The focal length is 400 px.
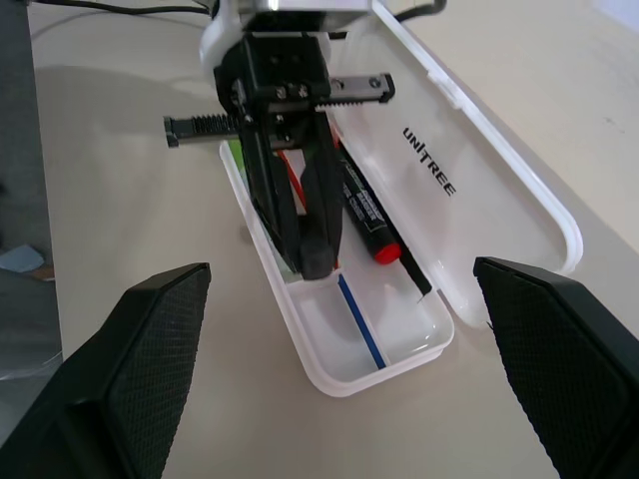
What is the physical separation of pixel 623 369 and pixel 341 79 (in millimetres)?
159

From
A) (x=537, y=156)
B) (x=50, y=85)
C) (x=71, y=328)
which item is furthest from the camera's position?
(x=537, y=156)

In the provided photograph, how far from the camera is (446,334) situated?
0.227m

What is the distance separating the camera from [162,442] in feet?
0.232

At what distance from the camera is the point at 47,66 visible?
0.318m

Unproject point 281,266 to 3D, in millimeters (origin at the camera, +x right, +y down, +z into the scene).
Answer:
(-20, 17, 246)

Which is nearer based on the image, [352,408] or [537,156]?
[352,408]

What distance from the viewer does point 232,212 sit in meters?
0.268

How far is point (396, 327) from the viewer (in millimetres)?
233

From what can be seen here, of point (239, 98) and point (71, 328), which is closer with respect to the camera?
point (239, 98)

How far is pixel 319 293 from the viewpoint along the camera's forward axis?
0.786 ft

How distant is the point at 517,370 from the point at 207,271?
0.075 m

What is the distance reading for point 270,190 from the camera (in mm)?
177

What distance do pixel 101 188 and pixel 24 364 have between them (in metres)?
0.219

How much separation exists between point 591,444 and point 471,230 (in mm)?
163

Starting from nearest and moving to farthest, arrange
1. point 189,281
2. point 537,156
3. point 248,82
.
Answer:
point 189,281
point 248,82
point 537,156

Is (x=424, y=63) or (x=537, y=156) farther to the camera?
(x=537, y=156)

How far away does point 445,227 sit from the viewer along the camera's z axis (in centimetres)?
23.1

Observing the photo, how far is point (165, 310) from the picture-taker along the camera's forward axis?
7.4 centimetres

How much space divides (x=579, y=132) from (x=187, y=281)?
17.54 inches

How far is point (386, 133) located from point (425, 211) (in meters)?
0.059

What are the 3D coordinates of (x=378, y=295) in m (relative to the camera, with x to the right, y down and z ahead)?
(0.040, 0.035, 0.244)

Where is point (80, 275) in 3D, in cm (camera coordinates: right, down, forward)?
(-13.3, 2.1, 22.3)
